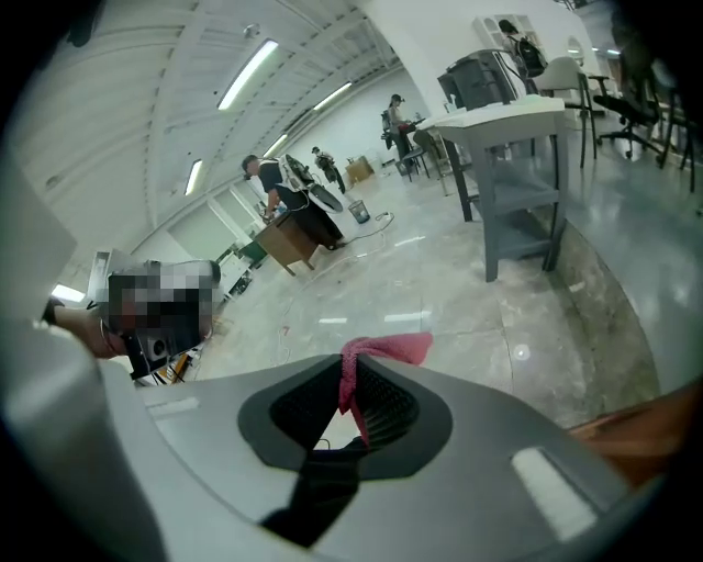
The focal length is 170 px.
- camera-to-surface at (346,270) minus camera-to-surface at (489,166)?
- 126 centimeters
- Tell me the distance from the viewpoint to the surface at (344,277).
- 160 centimeters
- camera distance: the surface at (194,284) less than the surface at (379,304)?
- yes
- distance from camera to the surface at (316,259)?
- 233 centimeters
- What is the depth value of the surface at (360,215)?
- 231 centimeters
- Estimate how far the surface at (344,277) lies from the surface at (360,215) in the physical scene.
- 115 centimeters
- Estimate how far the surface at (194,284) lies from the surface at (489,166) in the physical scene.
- 80 centimeters
